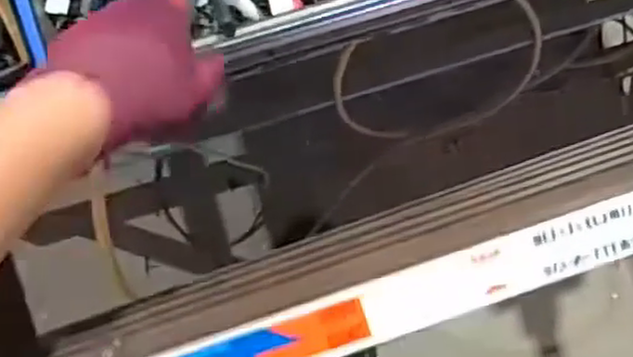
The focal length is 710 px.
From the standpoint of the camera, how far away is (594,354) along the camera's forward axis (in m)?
1.394

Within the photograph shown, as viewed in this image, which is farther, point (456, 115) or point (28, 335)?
point (456, 115)

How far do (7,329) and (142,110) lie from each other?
165mm

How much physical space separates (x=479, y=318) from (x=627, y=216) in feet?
3.475

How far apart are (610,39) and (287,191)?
2.435 feet

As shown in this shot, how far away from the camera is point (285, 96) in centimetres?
136.7

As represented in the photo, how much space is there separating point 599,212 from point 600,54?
1.162 meters

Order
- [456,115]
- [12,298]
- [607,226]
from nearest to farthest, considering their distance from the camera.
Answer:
1. [607,226]
2. [12,298]
3. [456,115]

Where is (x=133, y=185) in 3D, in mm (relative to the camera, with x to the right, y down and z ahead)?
(-357, 12, 1410)

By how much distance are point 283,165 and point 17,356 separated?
1039mm

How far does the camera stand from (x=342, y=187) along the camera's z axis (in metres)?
1.455

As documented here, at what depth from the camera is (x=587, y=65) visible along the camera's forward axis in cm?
144.2

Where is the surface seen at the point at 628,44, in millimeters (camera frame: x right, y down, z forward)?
(649, -278, 1413)

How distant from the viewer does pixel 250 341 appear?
1.300 feet

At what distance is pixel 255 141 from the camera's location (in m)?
1.469

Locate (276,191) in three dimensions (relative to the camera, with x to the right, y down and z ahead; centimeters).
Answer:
(-8.2, 2.5, 148.7)

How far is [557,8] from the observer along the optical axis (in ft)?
4.601

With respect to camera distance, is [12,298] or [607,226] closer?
[607,226]

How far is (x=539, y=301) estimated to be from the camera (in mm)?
1404

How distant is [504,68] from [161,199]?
70.7 cm

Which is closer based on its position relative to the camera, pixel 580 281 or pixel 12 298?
pixel 12 298

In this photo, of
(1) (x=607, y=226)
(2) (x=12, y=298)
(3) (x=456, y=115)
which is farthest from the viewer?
(3) (x=456, y=115)

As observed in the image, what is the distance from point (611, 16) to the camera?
1.396m
